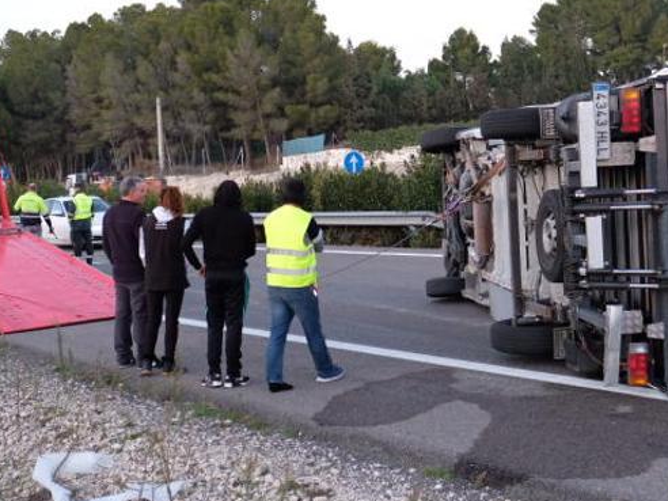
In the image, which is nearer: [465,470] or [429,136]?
[465,470]

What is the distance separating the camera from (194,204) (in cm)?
3375

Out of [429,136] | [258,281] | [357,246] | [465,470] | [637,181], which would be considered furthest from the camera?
[357,246]

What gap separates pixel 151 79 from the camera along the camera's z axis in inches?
3017

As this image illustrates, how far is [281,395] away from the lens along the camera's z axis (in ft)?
28.0

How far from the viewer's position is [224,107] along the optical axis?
246ft

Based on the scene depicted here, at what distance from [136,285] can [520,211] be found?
3.55 meters

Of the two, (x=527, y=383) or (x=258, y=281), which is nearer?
(x=527, y=383)

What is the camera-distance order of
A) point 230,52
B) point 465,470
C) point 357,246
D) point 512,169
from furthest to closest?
point 230,52 > point 357,246 > point 512,169 > point 465,470

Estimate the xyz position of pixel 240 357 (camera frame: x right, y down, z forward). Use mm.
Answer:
(-815, 939, 9421)

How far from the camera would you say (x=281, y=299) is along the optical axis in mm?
8526

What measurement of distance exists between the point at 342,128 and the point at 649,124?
6628cm

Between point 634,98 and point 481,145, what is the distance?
382 centimetres

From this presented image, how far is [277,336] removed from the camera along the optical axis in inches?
336

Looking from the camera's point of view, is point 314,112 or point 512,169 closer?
point 512,169

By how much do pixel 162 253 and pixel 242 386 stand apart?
138 centimetres

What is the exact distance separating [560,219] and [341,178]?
62.3 ft

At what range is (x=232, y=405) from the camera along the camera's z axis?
831cm

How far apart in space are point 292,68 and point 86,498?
66.0 metres

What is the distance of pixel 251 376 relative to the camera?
9372mm

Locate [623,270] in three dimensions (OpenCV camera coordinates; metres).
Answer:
(2.01, 0.14, 7.61)

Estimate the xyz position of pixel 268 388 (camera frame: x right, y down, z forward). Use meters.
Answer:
(-0.54, 1.13, 8.77)

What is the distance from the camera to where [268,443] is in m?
7.19
